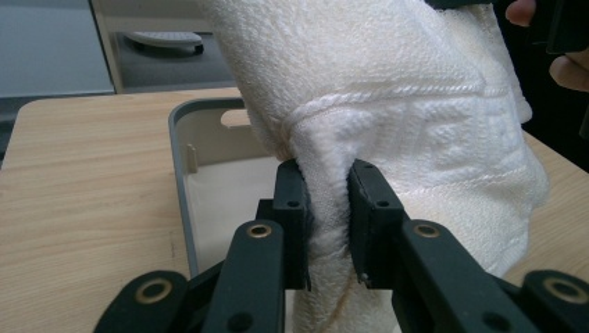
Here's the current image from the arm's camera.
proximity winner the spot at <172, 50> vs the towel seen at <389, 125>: The towel seen at <389, 125>
